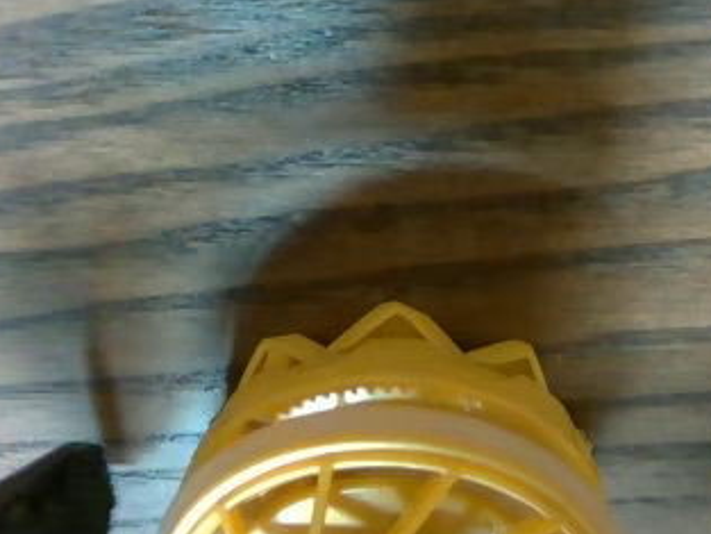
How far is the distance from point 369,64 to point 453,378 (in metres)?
0.034

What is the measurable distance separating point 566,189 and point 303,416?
0.037 meters

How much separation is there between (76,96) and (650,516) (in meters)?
0.092

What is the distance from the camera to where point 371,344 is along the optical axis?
0.085 meters

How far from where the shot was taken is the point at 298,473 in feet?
0.235

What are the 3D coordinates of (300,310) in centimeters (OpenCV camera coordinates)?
(-0.6, 0.5, 9.2)

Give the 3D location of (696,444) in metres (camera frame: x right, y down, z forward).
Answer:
(0.045, 0.024, 0.096)

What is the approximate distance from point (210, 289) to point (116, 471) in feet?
0.112

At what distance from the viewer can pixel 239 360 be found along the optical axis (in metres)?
0.096

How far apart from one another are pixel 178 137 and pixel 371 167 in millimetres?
22

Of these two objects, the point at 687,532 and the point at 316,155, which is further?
the point at 687,532

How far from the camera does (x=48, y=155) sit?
3.34 inches

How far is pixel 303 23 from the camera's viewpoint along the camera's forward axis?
7.5 cm

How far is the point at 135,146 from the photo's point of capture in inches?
3.28

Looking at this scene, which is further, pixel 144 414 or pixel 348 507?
pixel 144 414

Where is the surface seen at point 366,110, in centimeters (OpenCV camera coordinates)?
(0.1, -1.7, 7.9)

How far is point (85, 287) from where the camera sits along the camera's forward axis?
93mm

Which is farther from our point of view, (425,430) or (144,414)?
(144,414)

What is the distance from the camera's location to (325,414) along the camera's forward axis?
7.3 cm

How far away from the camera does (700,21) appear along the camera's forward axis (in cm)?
7.0

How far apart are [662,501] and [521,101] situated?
6.1 cm
